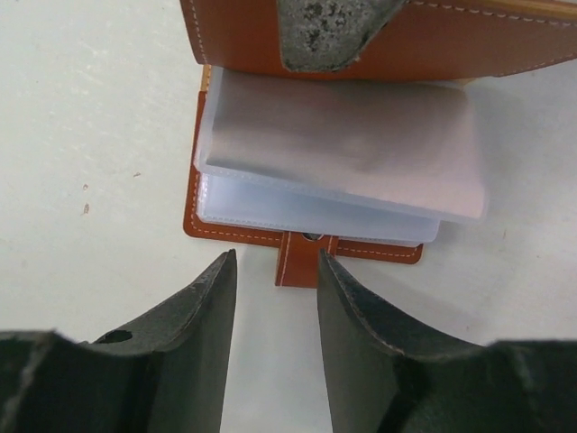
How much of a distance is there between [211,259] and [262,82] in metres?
0.08

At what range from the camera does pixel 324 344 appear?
0.404ft

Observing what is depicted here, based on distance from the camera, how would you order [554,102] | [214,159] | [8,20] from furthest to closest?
[554,102], [8,20], [214,159]

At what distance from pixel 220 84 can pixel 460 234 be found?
0.417 ft

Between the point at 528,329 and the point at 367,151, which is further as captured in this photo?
the point at 528,329

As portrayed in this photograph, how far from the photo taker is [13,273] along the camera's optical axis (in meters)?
0.16

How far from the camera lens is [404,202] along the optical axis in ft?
0.37

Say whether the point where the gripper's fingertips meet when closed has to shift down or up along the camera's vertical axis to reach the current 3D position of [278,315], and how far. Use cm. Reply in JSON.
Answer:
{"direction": "down", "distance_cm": 2.8}

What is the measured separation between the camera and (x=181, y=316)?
0.281ft

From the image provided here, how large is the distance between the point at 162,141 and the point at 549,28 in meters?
0.13

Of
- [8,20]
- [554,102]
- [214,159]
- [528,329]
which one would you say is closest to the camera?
[214,159]

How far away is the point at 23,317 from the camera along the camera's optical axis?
161 millimetres

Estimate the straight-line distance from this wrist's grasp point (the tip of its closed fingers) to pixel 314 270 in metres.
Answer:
0.02

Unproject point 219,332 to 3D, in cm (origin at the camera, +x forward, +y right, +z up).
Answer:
(10.2, -1.8, -3.1)

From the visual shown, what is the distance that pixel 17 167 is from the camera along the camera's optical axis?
5.85 inches

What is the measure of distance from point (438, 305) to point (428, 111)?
3.98 inches

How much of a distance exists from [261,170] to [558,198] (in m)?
0.15

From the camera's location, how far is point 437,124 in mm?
122

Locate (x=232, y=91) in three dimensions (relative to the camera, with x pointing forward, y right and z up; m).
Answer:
(0.110, -0.016, 0.035)

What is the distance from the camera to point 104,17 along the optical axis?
0.467ft

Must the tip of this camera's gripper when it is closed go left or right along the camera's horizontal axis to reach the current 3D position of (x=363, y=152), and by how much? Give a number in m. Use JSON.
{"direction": "right", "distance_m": 0.027}

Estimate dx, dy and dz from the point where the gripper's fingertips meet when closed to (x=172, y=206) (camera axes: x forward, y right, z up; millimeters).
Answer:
(10, -43, 21)

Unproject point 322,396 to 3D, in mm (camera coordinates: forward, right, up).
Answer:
(187, 16, -86)

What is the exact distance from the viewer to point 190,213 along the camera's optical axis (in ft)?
0.52

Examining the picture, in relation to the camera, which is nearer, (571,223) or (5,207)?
(5,207)

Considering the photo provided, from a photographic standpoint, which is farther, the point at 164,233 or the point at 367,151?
the point at 164,233

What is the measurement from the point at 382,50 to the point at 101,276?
0.14 m
